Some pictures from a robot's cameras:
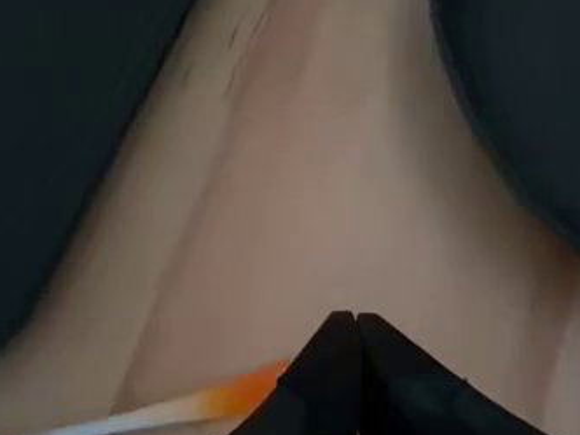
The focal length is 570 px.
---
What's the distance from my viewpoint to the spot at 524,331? roughly 19.9 cm
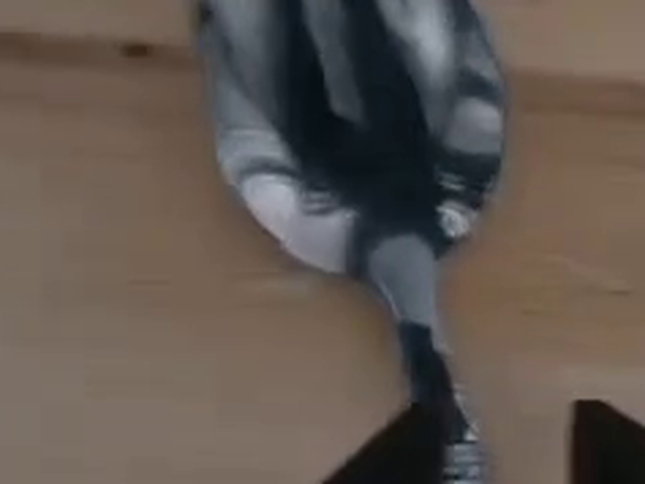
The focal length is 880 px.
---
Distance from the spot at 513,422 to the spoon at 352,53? roughly 7.3 cm
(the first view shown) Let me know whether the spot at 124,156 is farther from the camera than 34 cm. nope
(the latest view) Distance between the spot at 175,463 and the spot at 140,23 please roughly 7.6 cm
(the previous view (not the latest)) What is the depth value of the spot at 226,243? roughly 21.4 cm
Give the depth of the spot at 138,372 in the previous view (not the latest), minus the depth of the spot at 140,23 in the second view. 5.9 cm
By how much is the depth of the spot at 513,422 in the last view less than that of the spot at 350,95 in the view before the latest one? 6.4 cm
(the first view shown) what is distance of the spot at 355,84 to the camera roughly 22.3 cm
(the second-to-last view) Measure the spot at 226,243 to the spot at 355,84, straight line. roughly 8.0 cm
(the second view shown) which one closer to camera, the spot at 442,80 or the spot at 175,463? the spot at 442,80
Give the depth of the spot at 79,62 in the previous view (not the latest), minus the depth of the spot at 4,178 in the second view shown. 7.4 cm
